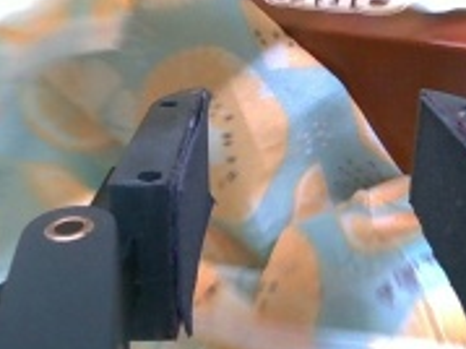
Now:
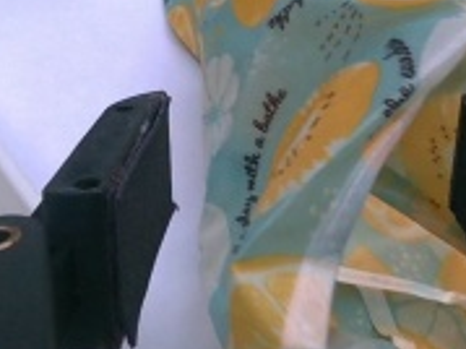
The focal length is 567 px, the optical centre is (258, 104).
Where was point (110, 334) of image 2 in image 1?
on the gripper
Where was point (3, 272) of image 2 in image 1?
on the gripper
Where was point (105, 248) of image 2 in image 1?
on the gripper
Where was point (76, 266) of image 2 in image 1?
on the gripper
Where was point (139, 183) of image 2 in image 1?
on the gripper
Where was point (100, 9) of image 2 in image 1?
out of view
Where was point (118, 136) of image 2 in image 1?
on the gripper
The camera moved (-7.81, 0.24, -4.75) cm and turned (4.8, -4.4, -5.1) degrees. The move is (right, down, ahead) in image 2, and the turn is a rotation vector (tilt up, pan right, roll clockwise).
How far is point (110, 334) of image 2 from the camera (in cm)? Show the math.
Same point in image 1: it moves with the camera, so can't triangulate
Estimated depth ≈ 7.5 cm
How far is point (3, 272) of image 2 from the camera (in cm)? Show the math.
Same point in image 1: it moves with the camera, so can't triangulate
Estimated depth ≈ 5.9 cm
